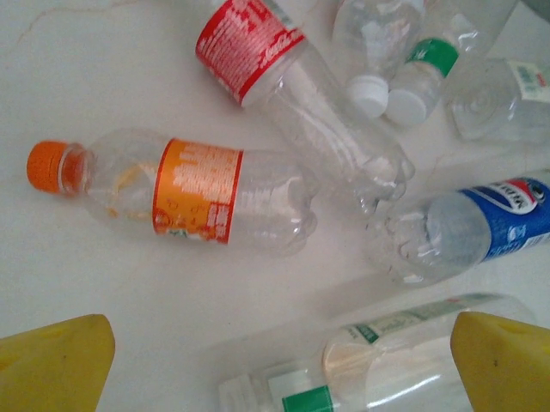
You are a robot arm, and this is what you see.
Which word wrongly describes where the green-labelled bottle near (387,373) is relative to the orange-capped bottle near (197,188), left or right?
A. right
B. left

B.

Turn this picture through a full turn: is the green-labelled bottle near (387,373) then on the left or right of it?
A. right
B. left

A.

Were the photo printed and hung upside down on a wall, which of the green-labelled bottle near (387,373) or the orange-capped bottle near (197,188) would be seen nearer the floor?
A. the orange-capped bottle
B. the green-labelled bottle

A.

